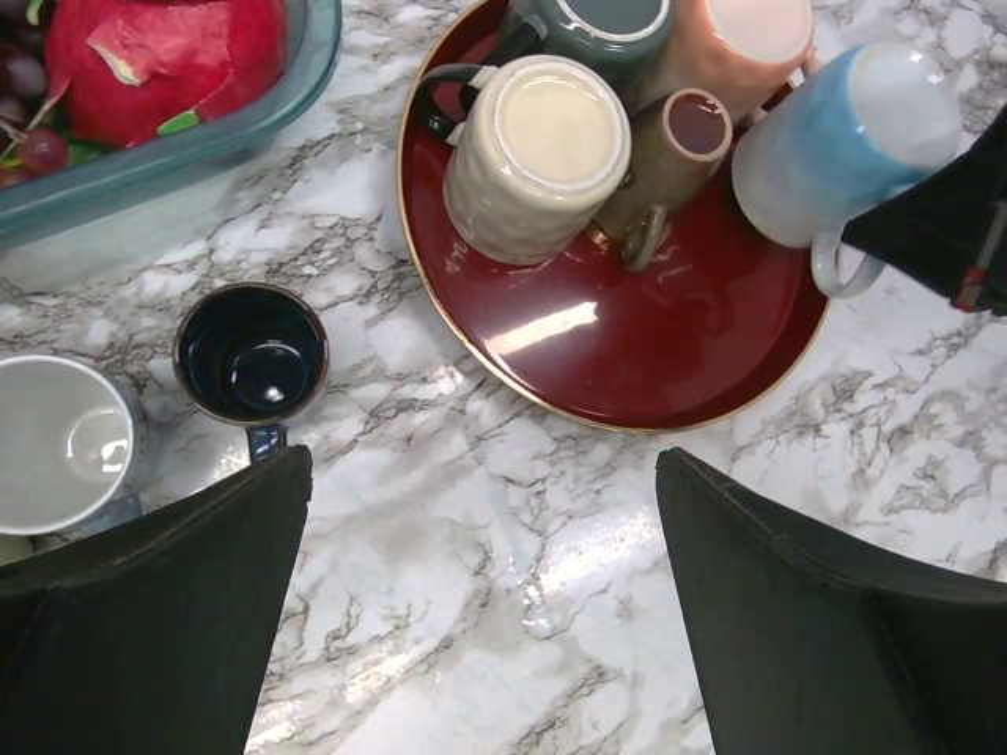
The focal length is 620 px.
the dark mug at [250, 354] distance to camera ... 32 cm
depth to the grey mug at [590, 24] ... 31 cm
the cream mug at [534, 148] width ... 10 cm
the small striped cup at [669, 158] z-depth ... 32 cm
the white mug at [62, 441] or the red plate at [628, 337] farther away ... the red plate
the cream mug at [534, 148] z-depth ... 30 cm
